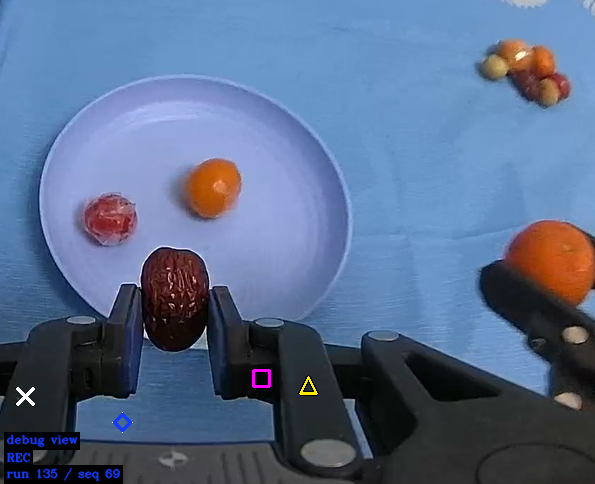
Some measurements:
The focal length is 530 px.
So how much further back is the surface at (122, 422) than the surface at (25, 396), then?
8.0in
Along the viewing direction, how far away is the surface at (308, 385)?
3.3in
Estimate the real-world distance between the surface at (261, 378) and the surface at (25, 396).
1.8in
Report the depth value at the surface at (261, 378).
4.0in
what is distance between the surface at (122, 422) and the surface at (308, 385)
8.9in
